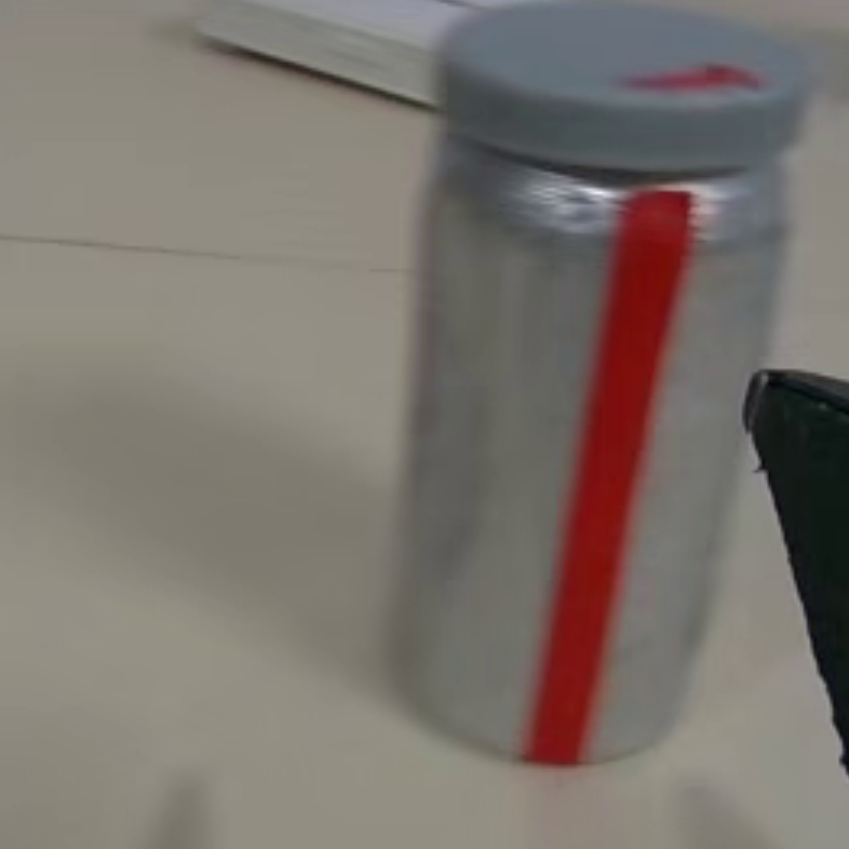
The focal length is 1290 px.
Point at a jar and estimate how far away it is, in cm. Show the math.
Location: (584, 481)
Edges: (520, 757), (634, 7)
Span in pixels = √((634 - 520)² + (757 - 7)²) = 759 px
True span ≈ 12.3 cm
Distance from the camera = focal length · true span / span in pixels = 1290 · 12.3 / 759 = 20.9 cm
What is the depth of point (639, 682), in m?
0.207
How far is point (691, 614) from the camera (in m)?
0.206
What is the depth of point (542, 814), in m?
0.203
